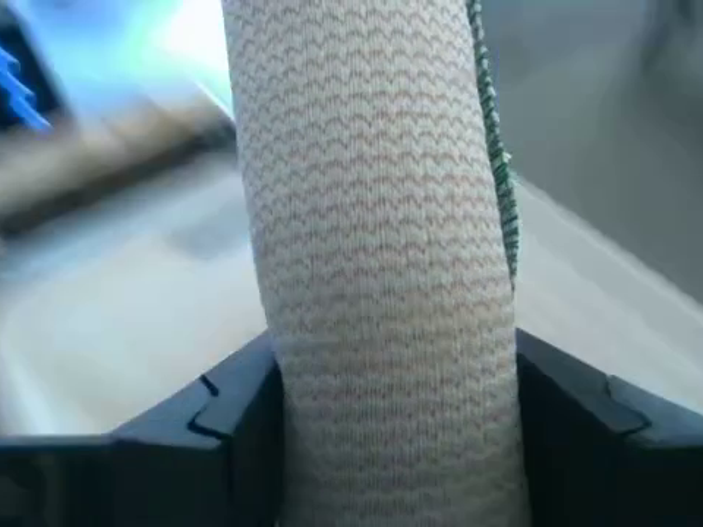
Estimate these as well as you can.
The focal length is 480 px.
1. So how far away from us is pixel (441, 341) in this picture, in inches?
2.9 inches
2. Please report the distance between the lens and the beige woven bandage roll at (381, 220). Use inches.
2.8 inches
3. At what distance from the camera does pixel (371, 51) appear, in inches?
2.9 inches
